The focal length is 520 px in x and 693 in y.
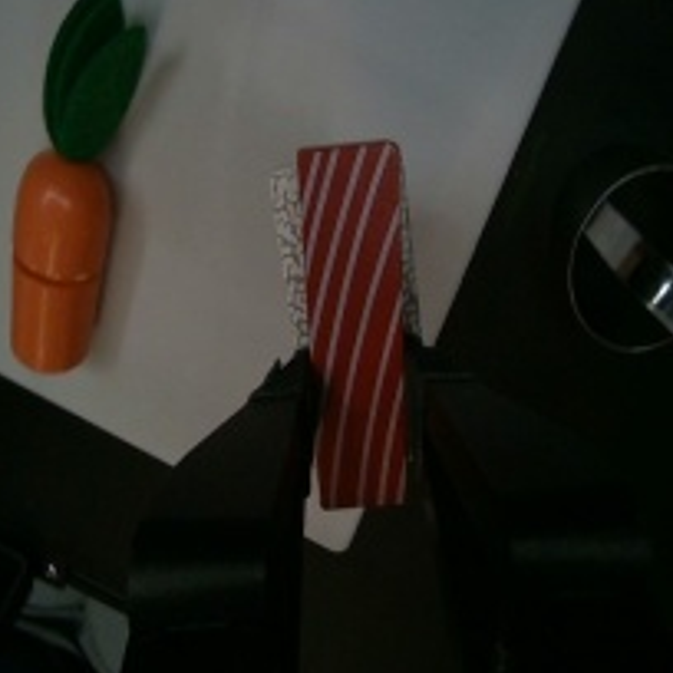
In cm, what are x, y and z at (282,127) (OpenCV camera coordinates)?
(-2.1, -6.0, 19.4)

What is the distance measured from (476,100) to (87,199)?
0.493ft

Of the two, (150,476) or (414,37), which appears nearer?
(414,37)

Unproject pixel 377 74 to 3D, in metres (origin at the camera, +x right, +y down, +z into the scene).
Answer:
(0.015, -0.070, 0.181)

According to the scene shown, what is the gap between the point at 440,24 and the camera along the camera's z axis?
172mm

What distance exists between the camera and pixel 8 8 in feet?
0.66

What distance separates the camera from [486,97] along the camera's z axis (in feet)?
0.58

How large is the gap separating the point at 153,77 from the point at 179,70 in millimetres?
11

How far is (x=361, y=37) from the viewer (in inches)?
7.01

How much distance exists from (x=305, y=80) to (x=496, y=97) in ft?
0.22

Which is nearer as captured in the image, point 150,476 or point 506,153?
point 506,153

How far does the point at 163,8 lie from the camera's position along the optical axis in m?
0.19

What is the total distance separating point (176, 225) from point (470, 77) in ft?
0.41

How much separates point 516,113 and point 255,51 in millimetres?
95

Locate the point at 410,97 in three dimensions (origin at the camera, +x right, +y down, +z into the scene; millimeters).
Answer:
(26, -64, 182)

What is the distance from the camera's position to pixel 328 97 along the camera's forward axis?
0.19 metres

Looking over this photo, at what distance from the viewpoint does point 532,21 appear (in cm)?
16.7

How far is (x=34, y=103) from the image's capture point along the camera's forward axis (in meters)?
0.21

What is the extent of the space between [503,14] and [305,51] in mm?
68

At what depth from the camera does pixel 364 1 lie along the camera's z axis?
0.570 feet
